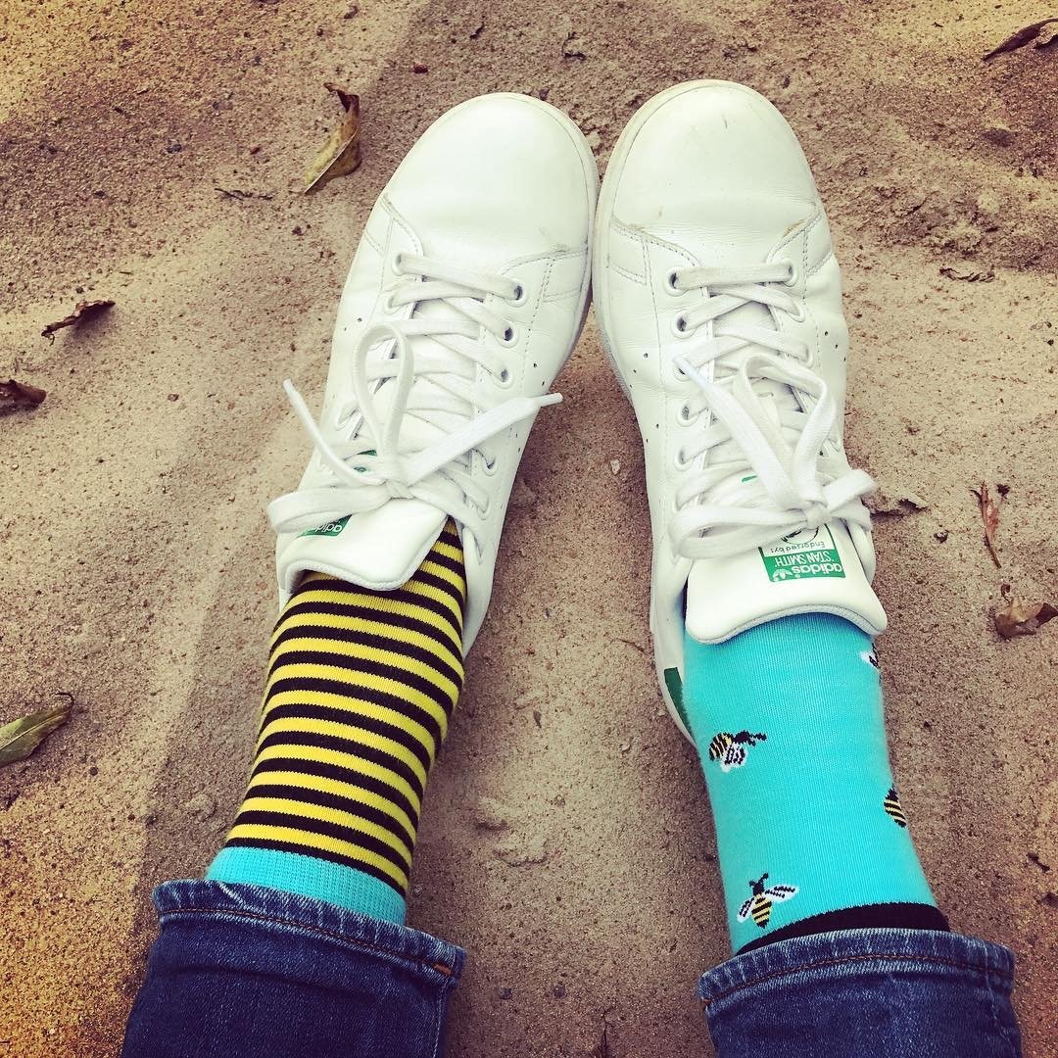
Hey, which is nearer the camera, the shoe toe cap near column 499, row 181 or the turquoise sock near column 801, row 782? turquoise sock
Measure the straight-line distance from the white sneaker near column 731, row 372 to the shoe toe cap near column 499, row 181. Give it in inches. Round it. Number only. 5
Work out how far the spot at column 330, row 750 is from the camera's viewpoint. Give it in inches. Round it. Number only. 17
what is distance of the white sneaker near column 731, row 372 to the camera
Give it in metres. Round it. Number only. 0.50
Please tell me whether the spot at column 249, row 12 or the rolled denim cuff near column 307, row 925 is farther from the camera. spot at column 249, row 12
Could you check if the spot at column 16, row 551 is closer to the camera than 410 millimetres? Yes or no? No.
